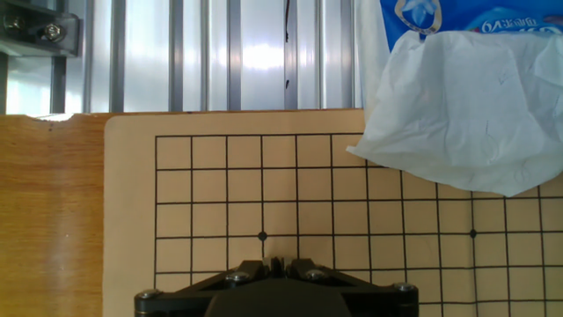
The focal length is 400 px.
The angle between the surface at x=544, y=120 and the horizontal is 15 degrees.
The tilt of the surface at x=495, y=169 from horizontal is 60 degrees.
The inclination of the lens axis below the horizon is 85 degrees.
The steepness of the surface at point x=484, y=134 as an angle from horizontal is 24 degrees.
